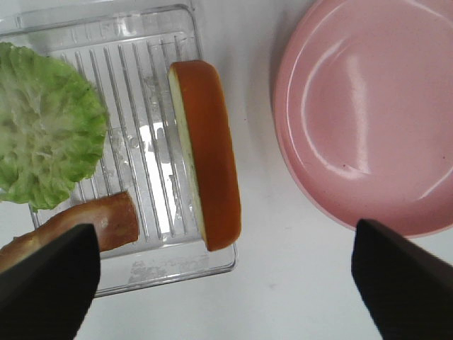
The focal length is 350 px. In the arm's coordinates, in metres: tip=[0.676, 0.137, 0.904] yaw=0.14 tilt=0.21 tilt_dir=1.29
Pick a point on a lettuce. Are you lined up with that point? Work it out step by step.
Lettuce: pixel (45, 134)
Where the gripper would land: (215, 208)
Error right in the image ≈ -0.115 m
Error up in the image ≈ 0.019 m
Image right, in the arm's axes = (cos(yaw), sin(yaw)) = (cos(0.14), sin(0.14)) = (0.990, 0.140)
Image up, in the arm's axes = (-sin(yaw), cos(yaw)) = (-0.140, 0.990)
Move = error right * image right + error up * image up = -0.115 * (0.990, 0.140) + 0.019 * (-0.140, 0.990) = (-0.117, 0.003) m
Target = tip + move = (0.676, 0.137) + (-0.117, 0.003) = (0.559, 0.140) m
Distance to move = sqrt((-0.117)^2 + 0.003^2) = 0.117 m
Lined up (within 0.02 m)? 0.117 >= 0.02, so no
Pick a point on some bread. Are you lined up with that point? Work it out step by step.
Bread: pixel (208, 180)
Where the gripper would land: (215, 208)
Error right in the image ≈ -0.003 m
Error up in the image ≈ 0.014 m
Image right, in the arm's axes = (cos(yaw), sin(yaw)) = (cos(0.14), sin(0.14)) = (0.990, 0.140)
Image up, in the arm's axes = (-sin(yaw), cos(yaw)) = (-0.140, 0.990)
Move = error right * image right + error up * image up = -0.003 * (0.990, 0.140) + 0.014 * (-0.140, 0.990) = (-0.005, 0.013) m
Target = tip + move = (0.676, 0.137) + (-0.005, 0.013) = (0.671, 0.150) m
Distance to move = sqrt((-0.005)^2 + 0.013^2) = 0.014 m
Lined up (within 0.02 m)? 0.014 < 0.02, so yes
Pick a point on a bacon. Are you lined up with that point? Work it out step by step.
Bacon: pixel (117, 219)
Where the gripper would land: (215, 208)
Error right in the image ≈ -0.069 m
Error up in the image ≈ -0.051 m
Image right, in the arm's axes = (cos(yaw), sin(yaw)) = (cos(0.14), sin(0.14)) = (0.990, 0.140)
Image up, in the arm's axes = (-sin(yaw), cos(yaw)) = (-0.140, 0.990)
Move = error right * image right + error up * image up = -0.069 * (0.990, 0.140) + (-0.051) * (-0.140, 0.990) = (-0.061, -0.060) m
Target = tip + move = (0.676, 0.137) + (-0.061, -0.060) = (0.615, 0.077) m
Distance to move = sqrt((-0.061)^2 + (-0.060)^2) = 0.086 m
Lined up (within 0.02 m)? 0.086 >= 0.02, so no
